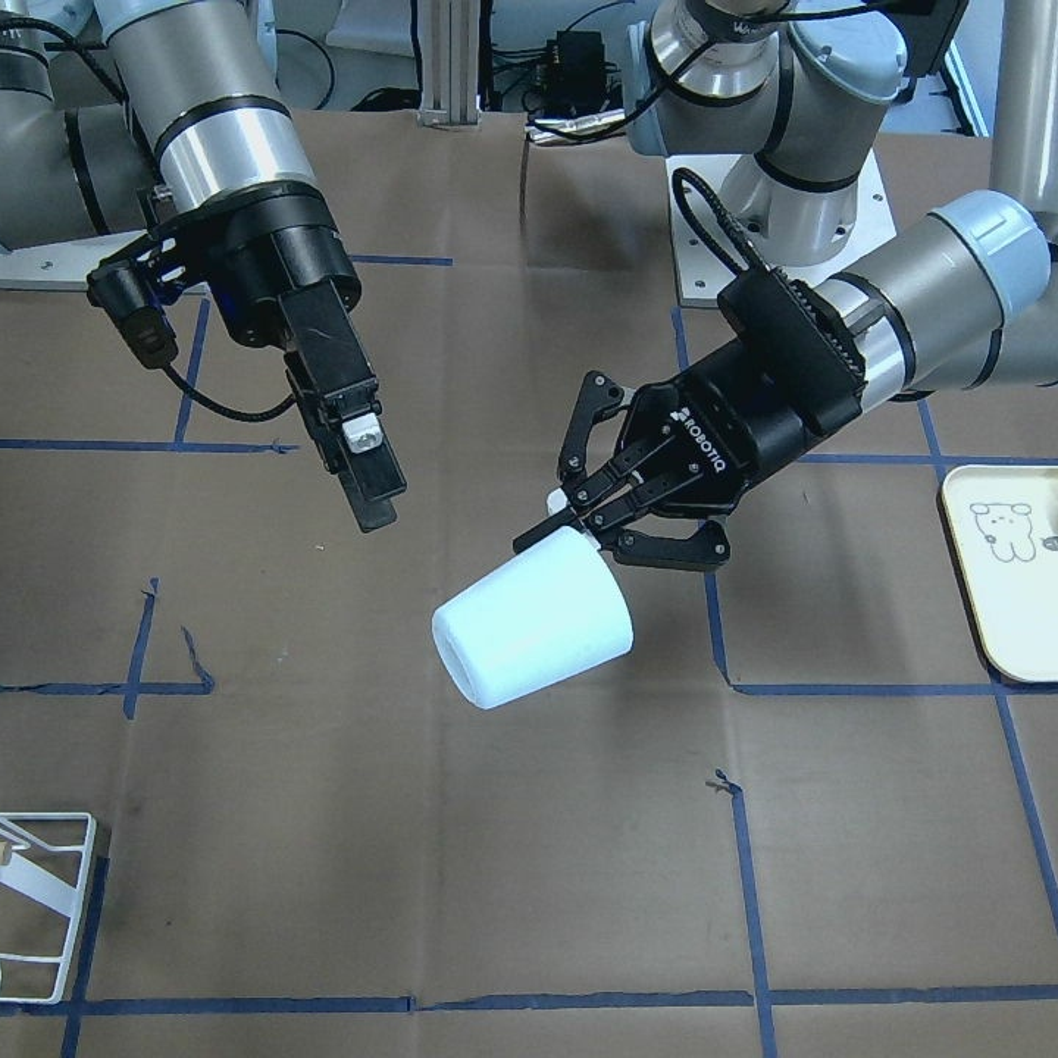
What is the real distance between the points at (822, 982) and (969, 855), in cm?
15.9
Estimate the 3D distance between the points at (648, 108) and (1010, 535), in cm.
51.4
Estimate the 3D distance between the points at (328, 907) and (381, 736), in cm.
13.5
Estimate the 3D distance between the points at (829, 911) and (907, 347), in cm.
45.3
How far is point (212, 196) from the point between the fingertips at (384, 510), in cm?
18.1
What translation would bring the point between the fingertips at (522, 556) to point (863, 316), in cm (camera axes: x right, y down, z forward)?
17.5, -12.3, -2.2
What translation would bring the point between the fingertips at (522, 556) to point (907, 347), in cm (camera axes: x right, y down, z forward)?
20.5, -11.1, -0.1
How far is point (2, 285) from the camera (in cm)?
104.0
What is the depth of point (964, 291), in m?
0.547
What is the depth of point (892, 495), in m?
0.974
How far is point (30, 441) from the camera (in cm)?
95.1
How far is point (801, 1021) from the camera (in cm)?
74.1
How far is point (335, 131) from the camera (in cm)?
118.4
